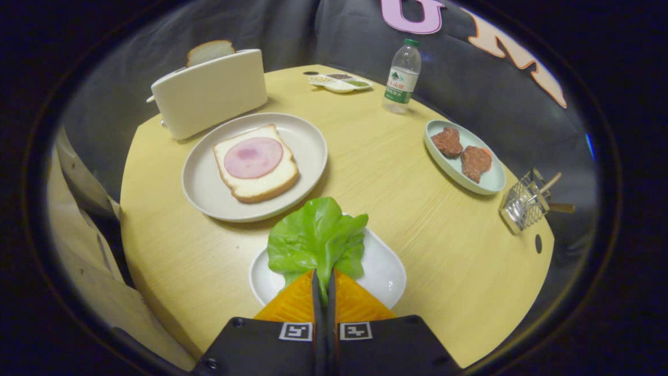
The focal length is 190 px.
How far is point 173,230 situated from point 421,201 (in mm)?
348

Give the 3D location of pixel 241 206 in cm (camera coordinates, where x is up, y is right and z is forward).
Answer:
(-2.5, -11.2, 20.6)

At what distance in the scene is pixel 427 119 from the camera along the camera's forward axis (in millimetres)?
400

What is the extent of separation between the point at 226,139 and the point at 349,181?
20.0cm

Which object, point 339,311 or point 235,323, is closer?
point 235,323

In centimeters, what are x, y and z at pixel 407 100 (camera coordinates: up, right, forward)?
(22.7, 16.6, 35.5)

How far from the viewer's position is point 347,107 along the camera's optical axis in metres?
0.384

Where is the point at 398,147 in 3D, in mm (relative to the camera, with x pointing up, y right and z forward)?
(82, 113, 312)

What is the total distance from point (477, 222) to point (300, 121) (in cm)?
33.5

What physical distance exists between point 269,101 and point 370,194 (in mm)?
347

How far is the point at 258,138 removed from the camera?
0.250m

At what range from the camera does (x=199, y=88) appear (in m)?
0.212

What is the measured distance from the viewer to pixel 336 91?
42.1 cm

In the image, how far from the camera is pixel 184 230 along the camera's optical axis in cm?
18.2

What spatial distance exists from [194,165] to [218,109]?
145mm

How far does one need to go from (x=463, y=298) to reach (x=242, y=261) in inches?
11.04

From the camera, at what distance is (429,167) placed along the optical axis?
289mm

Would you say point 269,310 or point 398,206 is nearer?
point 269,310

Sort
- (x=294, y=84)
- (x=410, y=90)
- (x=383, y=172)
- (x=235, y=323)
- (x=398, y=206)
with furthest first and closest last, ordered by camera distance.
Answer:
(x=294, y=84) → (x=410, y=90) → (x=383, y=172) → (x=398, y=206) → (x=235, y=323)

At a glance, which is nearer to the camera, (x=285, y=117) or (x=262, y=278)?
(x=262, y=278)

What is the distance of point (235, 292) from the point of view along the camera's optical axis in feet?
0.488

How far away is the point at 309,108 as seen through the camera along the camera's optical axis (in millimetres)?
372

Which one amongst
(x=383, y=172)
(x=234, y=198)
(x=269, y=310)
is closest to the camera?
(x=269, y=310)
